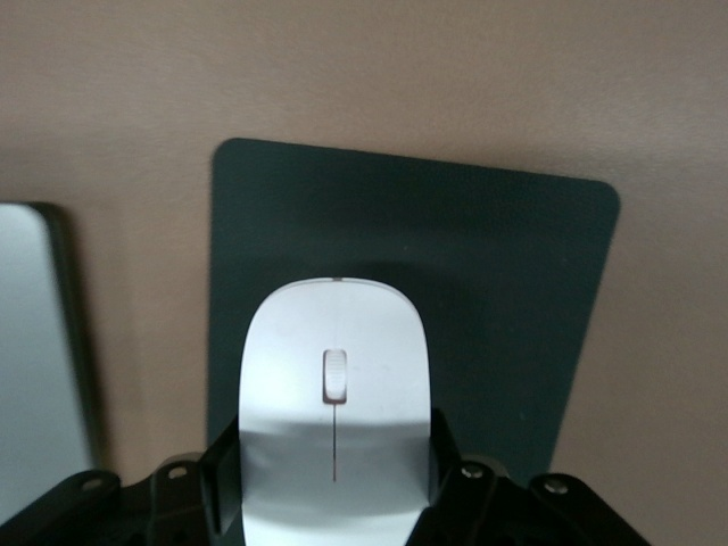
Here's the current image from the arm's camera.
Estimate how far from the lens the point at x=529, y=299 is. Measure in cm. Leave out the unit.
19.0

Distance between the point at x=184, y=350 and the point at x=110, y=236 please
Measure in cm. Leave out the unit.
5.7

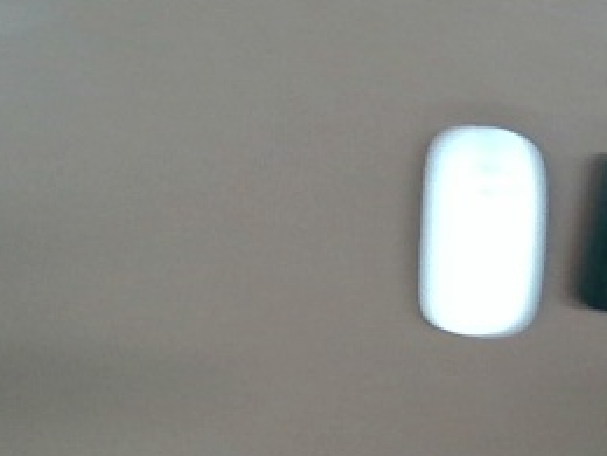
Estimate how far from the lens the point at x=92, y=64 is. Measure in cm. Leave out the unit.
49.6

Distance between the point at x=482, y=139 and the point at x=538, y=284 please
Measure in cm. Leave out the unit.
9.0

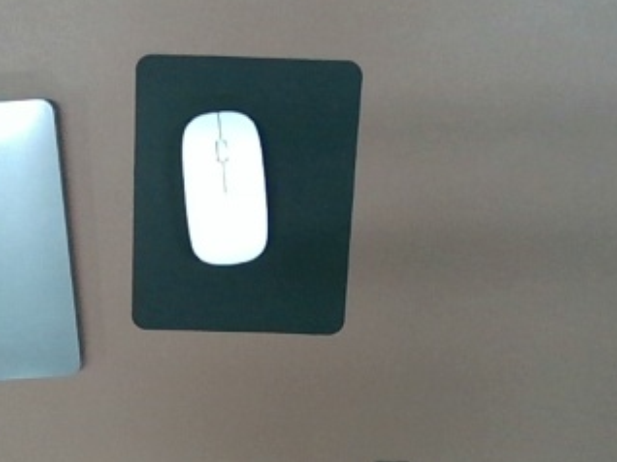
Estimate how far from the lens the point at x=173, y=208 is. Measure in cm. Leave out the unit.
55.7

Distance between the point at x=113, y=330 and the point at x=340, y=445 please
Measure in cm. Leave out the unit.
20.7

